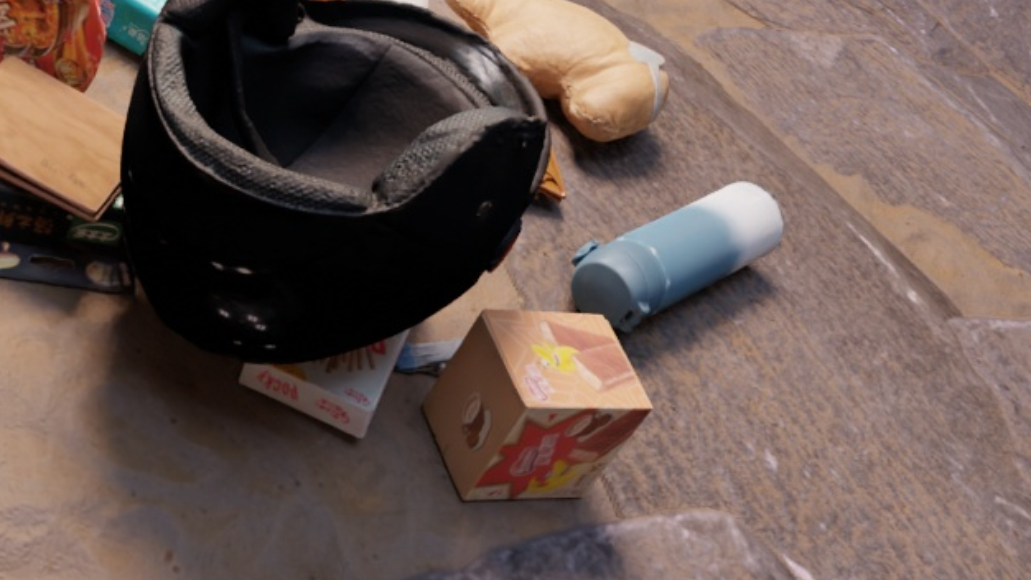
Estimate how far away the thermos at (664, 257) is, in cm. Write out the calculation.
Edges: (572, 304), (781, 214)
Real size across the line of sight ≈ 17.4 cm
Size in the image = √((781 − 572)² + (304 − 214)²) = 228 px
Focal length ≈ 1510 px
Depth = focal length × real size ÷ size in the image = 1510 × 17.4 ÷ 228 = 115.2 cm
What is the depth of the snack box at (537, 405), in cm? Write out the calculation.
Edges: (422, 405), (651, 405)
Real size across the line of sight ≈ 14.2 cm
Size in the image = 651 − 422 = 229 px
Depth = focal length × real size ÷ size in the image = 1510 × 14.2 ÷ 229 = 93.6 cm
